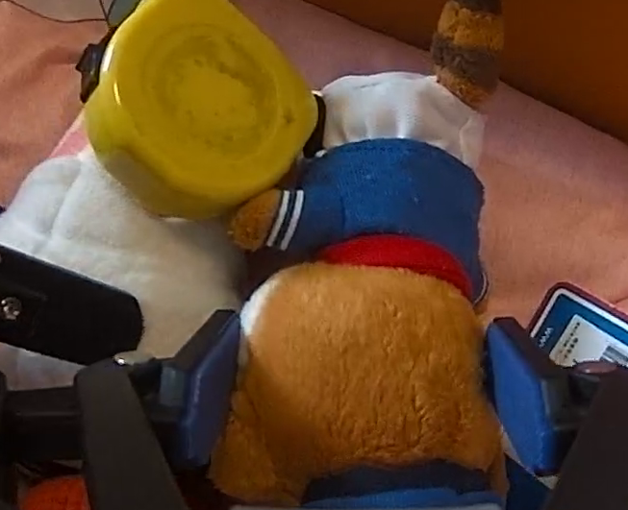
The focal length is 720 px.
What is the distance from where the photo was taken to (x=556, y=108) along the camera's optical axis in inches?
8.45

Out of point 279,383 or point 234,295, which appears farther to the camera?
point 234,295

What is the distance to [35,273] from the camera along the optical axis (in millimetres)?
133

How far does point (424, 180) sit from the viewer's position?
0.474 ft

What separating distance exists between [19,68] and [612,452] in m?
0.218

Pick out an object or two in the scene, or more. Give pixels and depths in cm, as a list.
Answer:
- small blue-edged card (602,342): 16.6 cm
- brown plush toy (362,378): 12.0 cm

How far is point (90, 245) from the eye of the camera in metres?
0.158

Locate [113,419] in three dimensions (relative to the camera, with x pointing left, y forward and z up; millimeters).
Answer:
(24, 82, -20)

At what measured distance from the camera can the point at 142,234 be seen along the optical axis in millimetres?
161

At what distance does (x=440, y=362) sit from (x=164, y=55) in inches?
3.53

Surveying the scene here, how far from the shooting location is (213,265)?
0.169 meters

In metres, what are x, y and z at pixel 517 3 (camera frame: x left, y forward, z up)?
(-0.054, 0.179, 0.067)

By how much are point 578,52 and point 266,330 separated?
0.121 meters

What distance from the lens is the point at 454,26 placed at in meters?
0.168

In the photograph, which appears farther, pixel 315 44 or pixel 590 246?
pixel 315 44

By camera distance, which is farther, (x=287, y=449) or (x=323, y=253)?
(x=323, y=253)

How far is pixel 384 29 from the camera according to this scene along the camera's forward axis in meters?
0.221

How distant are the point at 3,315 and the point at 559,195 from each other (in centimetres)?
14.6
